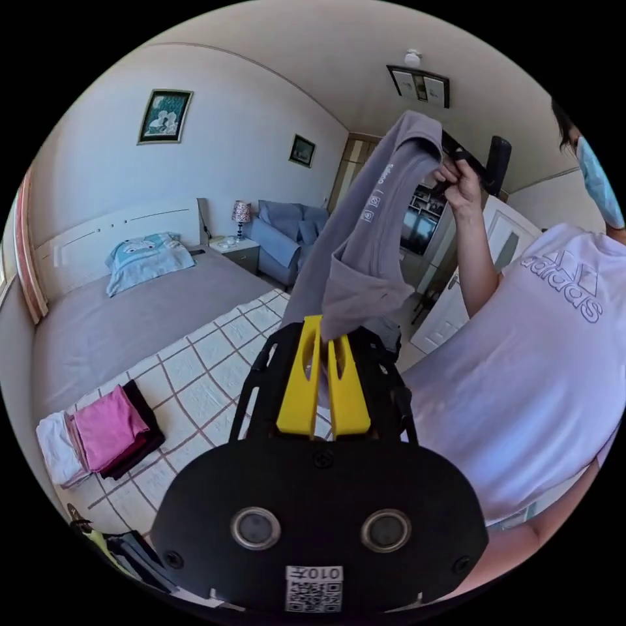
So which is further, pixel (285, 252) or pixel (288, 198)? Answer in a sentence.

That would be pixel (288, 198).

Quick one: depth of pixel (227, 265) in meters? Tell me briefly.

2.27 m from the camera.

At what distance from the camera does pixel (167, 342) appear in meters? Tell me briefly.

Roughly 1.15 m from the viewpoint.

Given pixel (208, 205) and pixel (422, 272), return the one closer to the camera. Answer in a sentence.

Pixel (208, 205) is nearer the lens.

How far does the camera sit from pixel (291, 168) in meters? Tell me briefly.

About 3.47 m from the camera.

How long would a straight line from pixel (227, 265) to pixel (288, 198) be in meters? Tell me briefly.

Just about 2.93 m.

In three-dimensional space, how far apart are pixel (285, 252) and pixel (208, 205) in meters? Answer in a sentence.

The distance is about 1.67 m.

